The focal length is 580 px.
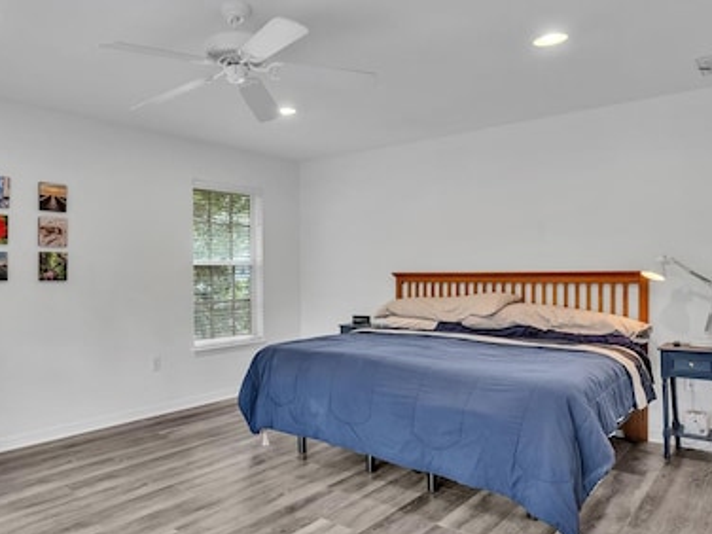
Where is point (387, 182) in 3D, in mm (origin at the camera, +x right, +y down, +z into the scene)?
(270, -803, 5678)

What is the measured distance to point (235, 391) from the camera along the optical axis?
545 centimetres

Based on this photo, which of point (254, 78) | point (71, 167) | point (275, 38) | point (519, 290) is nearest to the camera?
point (275, 38)

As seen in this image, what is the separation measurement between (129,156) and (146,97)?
87cm

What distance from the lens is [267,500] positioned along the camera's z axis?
9.78 feet

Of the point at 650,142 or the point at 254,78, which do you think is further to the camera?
the point at 650,142

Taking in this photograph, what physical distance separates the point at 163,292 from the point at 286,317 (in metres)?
1.62

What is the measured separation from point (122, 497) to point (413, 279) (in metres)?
3.26

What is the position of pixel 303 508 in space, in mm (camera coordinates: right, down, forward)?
(-270, 1221, 2910)

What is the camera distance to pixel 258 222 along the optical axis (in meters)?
5.79

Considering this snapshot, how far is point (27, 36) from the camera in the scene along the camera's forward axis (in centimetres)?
271

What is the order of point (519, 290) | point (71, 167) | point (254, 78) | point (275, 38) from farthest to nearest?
point (519, 290)
point (71, 167)
point (254, 78)
point (275, 38)

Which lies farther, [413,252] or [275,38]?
[413,252]

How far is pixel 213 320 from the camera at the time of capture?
538cm

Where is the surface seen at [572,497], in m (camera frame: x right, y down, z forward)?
(0.86, 0.94, 2.52)

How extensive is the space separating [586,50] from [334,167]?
3.03 m

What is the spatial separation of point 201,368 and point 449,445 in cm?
291

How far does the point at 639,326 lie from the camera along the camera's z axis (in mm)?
4142

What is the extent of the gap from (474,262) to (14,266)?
3.65 metres

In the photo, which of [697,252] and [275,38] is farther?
[697,252]

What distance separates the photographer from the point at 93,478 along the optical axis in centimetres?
316

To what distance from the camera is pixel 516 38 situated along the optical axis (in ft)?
10.3

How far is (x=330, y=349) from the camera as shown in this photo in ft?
11.8
